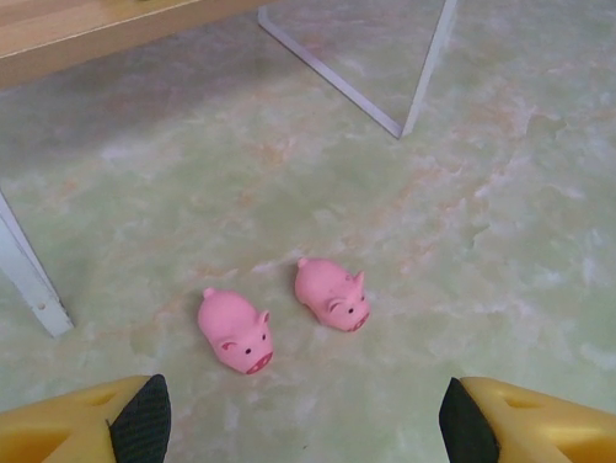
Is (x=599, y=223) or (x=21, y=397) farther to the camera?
(x=599, y=223)

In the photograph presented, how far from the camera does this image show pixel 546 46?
50.5 centimetres

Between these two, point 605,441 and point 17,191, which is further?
point 17,191

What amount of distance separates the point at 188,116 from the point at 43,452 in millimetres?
343

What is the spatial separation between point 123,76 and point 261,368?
0.285 metres

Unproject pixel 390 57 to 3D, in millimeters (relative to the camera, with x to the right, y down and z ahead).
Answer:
(80, -169, 464)

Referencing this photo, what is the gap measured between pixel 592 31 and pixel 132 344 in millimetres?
571

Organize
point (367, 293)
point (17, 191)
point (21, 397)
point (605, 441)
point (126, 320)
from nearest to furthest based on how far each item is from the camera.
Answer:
point (605, 441) < point (21, 397) < point (126, 320) < point (367, 293) < point (17, 191)

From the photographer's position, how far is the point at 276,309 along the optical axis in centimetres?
29.0

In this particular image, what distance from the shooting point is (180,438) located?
0.794ft

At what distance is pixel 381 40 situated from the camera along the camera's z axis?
481 millimetres

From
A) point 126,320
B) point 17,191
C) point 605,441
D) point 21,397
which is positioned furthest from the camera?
point 17,191

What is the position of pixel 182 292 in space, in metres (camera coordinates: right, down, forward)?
(-0.075, 0.036, 0.291)

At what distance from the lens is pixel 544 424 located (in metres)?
0.071

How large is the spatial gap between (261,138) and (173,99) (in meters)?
0.085

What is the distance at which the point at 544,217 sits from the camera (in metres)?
0.357

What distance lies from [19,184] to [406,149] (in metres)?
0.286

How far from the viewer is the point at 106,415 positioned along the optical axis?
0.072 metres

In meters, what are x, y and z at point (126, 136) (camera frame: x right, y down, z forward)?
(-0.139, -0.073, 0.365)

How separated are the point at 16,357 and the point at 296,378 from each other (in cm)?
15.1

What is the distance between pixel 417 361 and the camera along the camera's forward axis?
279 millimetres

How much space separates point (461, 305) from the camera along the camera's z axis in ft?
0.998

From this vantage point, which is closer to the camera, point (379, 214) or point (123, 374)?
point (123, 374)
